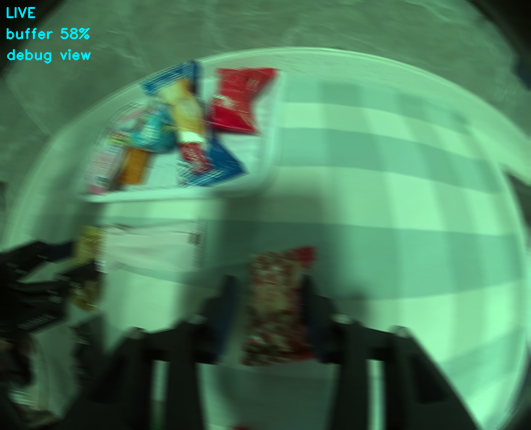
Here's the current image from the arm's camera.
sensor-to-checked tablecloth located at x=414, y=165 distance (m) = 0.151
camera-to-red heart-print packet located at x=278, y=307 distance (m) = 0.098
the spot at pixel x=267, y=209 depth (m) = 0.150
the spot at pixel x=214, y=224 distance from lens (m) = 0.151
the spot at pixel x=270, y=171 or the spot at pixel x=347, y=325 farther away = spot at pixel x=270, y=171
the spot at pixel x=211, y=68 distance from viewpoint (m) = 0.205
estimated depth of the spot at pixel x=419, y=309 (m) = 0.104
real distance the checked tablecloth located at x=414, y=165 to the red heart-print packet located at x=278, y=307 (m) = 0.178
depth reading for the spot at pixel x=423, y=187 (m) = 0.141
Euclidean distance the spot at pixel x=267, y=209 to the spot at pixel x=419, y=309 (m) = 0.136
